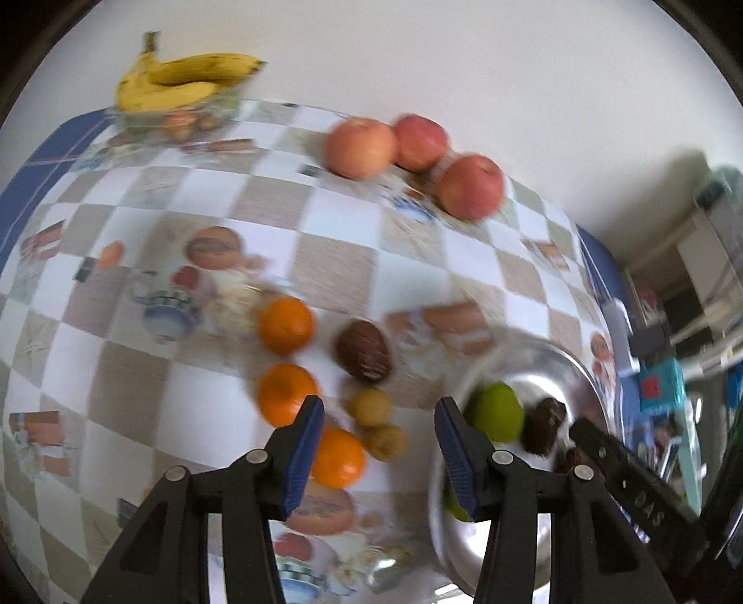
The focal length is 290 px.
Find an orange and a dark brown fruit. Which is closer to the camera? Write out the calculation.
Orange: pixel (339, 464), depth ≈ 14.3 cm
Dark brown fruit: pixel (362, 353), depth ≈ 17.5 cm
Depths: 14.3 < 17.5
Closer: orange
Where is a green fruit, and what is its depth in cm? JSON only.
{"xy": [499, 414], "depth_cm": 18.4}
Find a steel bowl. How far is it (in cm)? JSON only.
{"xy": [535, 368], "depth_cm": 23.4}
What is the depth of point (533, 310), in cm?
26.7
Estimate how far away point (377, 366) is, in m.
0.179
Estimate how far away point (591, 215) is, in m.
0.416
